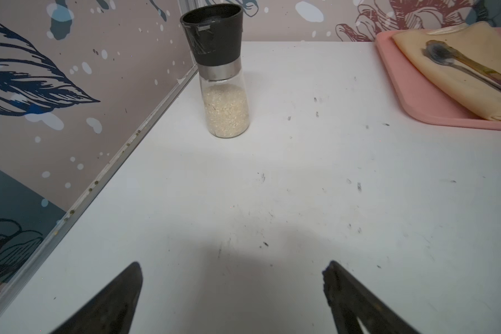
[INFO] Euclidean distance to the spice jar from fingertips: 18 centimetres
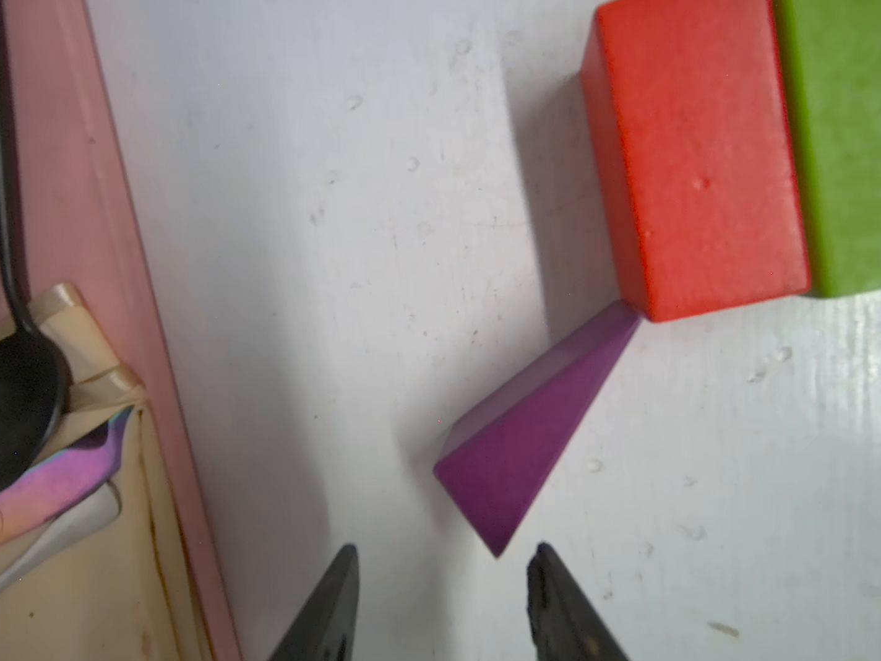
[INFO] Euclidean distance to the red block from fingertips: 10 centimetres
